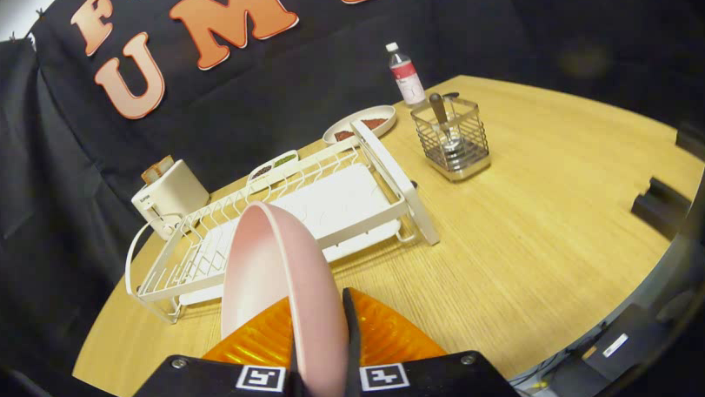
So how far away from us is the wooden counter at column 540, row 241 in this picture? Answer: 9.1 inches
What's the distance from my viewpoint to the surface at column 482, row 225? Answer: 11.5 inches
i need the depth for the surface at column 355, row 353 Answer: 3.4 inches
